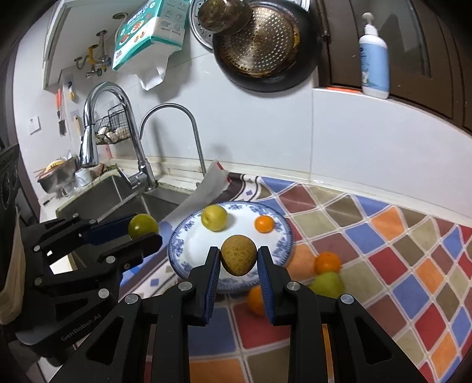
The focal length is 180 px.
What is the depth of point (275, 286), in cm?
7.9
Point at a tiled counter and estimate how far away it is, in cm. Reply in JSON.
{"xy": [383, 236], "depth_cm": 27.0}
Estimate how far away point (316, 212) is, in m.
0.359
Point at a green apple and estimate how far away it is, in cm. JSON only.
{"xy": [326, 284], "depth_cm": 18.2}
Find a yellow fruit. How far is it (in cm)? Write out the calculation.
Location: (214, 217)
Edge pixels: (200, 218), (228, 218)
Size in pixels = 228 - 200 = 28 px
Physical size ≈ 5.0 cm
Depth = focal length × physical size / size in pixels = 180 × 5.0 / 28 = 32.1 cm
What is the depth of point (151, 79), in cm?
37.0
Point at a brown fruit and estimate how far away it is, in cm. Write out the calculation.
Location: (238, 255)
Edge pixels: (238, 234), (238, 276)
Size in pixels = 276 - 234 = 42 px
Physical size ≈ 2.8 cm
Depth = focal length × physical size / size in pixels = 180 × 2.8 / 42 = 12.0 cm
